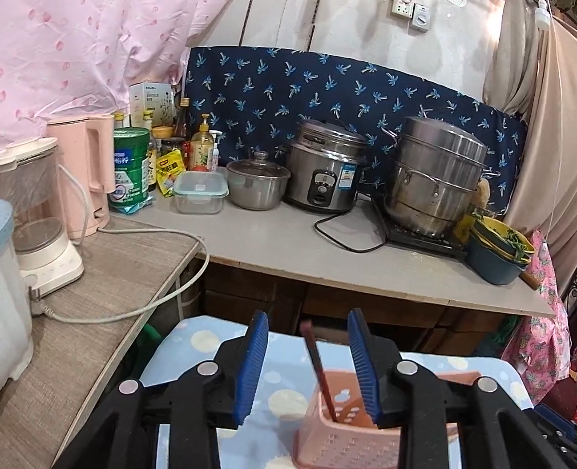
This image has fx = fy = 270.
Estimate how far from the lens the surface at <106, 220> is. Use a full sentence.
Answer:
The surface at <106, 220> has a depth from the camera of 51.0 cm.
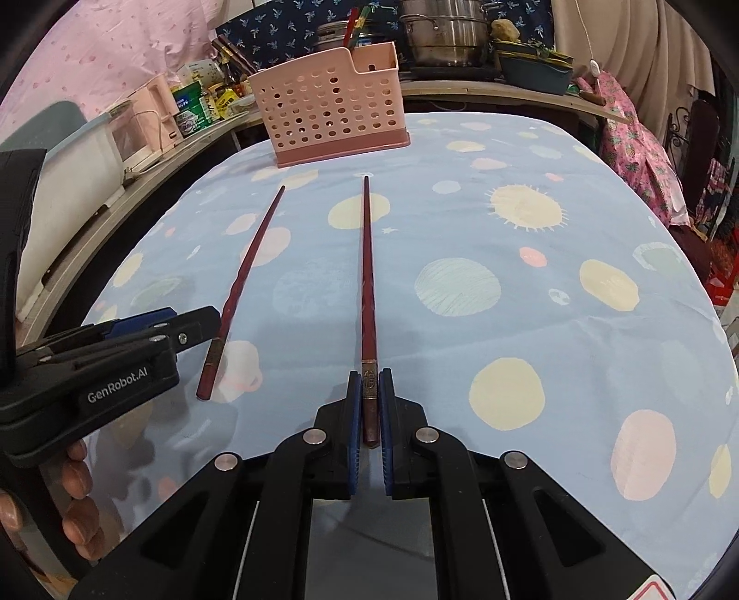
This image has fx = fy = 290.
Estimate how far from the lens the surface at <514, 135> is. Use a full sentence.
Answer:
The surface at <514, 135> has a depth from the camera of 30.9 cm.
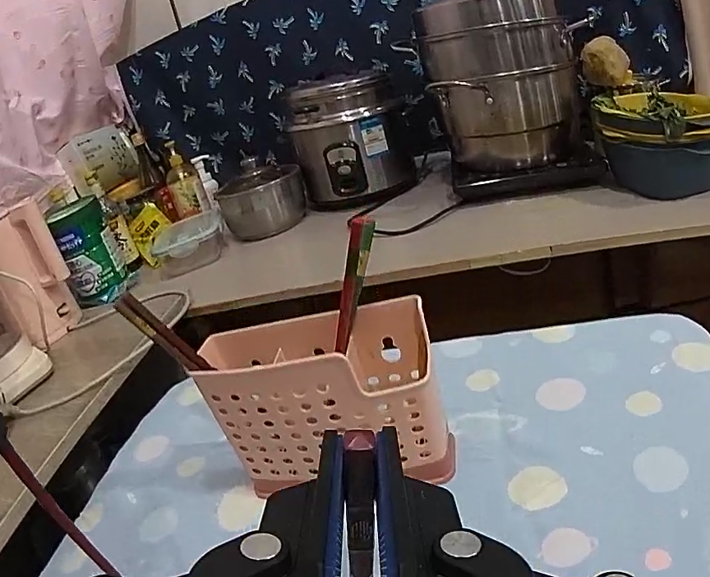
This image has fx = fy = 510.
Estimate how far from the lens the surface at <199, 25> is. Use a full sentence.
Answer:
The surface at <199, 25> has a depth from the camera of 113.5 cm.
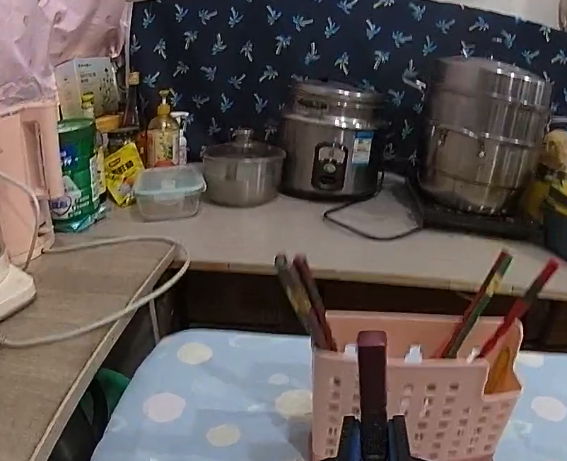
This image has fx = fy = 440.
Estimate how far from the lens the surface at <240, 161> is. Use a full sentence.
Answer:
The surface at <240, 161> has a depth from the camera of 89.3 cm.
